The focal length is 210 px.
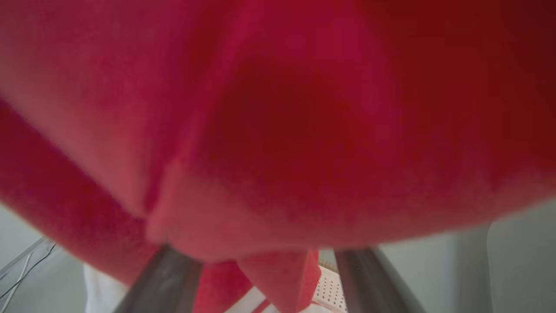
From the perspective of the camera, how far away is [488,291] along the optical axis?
390mm

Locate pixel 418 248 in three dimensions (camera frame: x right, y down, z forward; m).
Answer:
(0.330, 0.177, 0.487)

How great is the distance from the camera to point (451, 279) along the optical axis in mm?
426

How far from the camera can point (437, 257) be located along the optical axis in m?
0.466

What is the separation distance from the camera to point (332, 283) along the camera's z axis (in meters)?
0.401

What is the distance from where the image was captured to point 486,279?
40.7cm

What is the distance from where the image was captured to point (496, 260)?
1.395 feet

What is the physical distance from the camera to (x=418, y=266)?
461 millimetres

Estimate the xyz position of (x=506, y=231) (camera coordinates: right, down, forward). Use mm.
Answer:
(527, 134, 458)

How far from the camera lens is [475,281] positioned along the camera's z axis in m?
0.410

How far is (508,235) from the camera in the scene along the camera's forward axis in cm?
45.1
